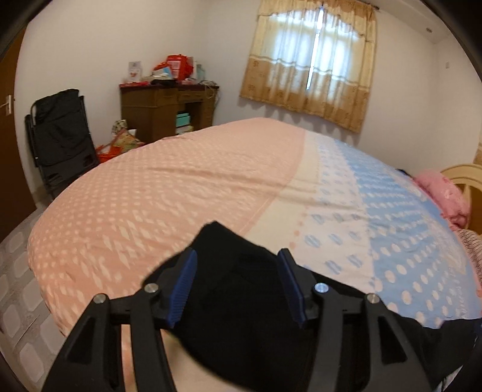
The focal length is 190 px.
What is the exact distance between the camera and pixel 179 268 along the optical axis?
0.302 ft

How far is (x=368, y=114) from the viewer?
1602 millimetres

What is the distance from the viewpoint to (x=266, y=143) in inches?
26.70

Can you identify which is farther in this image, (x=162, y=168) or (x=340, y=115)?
(x=340, y=115)

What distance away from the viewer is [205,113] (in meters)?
2.152

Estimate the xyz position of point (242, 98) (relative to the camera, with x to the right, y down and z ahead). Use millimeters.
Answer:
(85, -1417, 2154)

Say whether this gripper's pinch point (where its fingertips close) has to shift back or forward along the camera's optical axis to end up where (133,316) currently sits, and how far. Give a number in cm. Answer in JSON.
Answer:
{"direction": "back", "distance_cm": 7.7}

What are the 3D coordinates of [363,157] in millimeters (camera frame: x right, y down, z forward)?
(888, -334, 1020)

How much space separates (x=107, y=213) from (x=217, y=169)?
0.809ft

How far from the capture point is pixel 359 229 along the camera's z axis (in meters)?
0.328

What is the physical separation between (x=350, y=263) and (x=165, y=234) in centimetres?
28.3

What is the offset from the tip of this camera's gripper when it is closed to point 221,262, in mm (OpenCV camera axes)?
(-14, 23, 49)

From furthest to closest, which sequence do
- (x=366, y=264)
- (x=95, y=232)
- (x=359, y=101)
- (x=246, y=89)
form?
(x=246, y=89)
(x=359, y=101)
(x=366, y=264)
(x=95, y=232)

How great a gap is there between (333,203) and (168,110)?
1.740m

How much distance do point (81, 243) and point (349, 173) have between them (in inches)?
31.61

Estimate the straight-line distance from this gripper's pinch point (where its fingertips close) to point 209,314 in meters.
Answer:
0.065

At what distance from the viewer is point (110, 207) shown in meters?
0.235

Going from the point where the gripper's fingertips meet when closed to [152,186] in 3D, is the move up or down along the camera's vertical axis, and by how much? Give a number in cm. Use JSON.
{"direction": "up", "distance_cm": 6.8}

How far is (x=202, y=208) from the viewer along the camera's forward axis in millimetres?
283

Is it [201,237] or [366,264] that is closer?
[201,237]

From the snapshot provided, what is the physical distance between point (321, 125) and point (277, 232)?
7.196 ft

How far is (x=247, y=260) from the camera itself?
0.620ft

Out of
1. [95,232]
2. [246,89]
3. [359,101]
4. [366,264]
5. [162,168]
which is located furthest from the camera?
[246,89]

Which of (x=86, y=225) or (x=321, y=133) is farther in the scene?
(x=321, y=133)

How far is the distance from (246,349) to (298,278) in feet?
0.329

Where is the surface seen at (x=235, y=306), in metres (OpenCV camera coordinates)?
(0.000, 0.093, 0.153)

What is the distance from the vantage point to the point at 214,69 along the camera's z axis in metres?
2.042
